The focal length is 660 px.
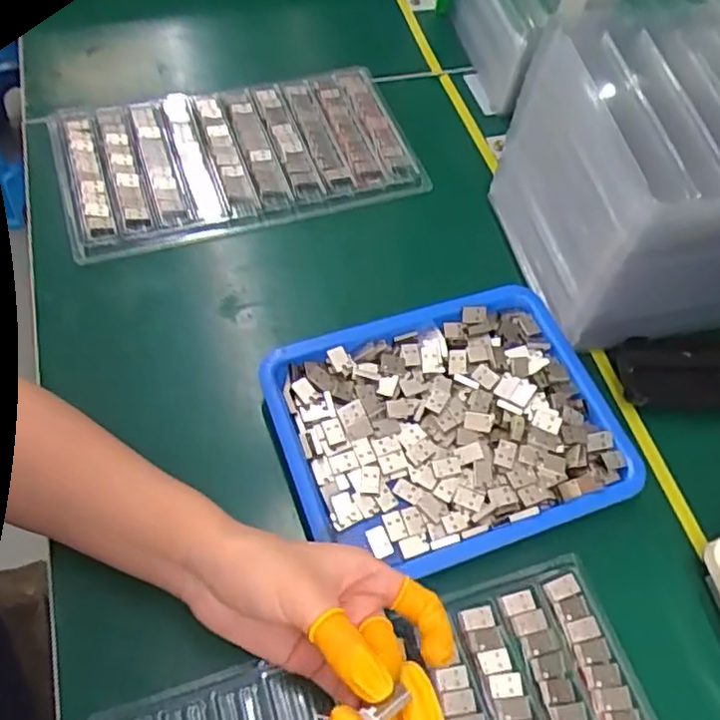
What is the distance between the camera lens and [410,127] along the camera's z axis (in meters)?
0.730

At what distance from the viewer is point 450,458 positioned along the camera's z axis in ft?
1.430

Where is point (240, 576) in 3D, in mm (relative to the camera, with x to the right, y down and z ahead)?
(-57, 104, 320)

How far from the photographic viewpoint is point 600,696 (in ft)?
1.232

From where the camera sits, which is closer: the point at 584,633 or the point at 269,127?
the point at 584,633

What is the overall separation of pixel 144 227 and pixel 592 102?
0.357m

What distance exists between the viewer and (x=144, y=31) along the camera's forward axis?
75.1cm

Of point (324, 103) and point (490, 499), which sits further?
point (324, 103)

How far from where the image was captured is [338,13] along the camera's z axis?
790 mm

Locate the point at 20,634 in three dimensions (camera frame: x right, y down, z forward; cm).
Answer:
(-25.9, 20.9, 50.7)

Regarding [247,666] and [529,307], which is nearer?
[247,666]

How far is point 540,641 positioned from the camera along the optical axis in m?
0.388

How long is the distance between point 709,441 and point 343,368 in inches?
11.14

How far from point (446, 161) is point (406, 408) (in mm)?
385

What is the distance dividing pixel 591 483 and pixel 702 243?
0.534 ft

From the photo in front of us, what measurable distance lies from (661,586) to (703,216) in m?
0.237

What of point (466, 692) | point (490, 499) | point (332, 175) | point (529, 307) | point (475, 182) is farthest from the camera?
point (475, 182)

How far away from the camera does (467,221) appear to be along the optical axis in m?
0.771

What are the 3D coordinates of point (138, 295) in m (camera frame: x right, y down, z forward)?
(-0.168, -0.049, 0.504)

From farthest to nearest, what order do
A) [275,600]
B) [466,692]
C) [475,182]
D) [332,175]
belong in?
[475,182] → [332,175] → [466,692] → [275,600]

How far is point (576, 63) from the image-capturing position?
0.460 metres

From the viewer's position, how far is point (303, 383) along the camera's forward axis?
451mm

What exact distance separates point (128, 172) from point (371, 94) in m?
0.242
